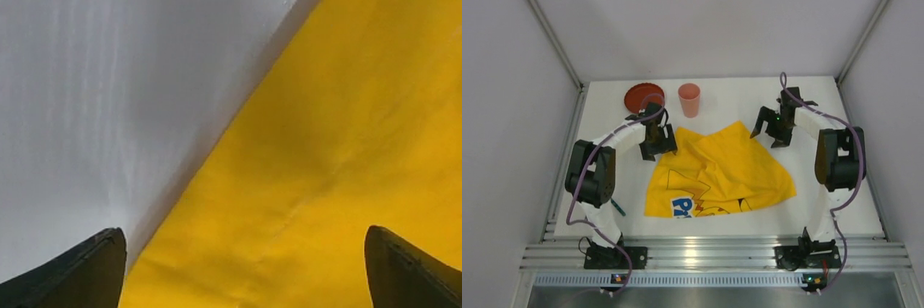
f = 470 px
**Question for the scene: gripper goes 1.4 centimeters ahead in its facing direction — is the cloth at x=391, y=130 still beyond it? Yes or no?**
yes

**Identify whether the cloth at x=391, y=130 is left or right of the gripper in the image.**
right

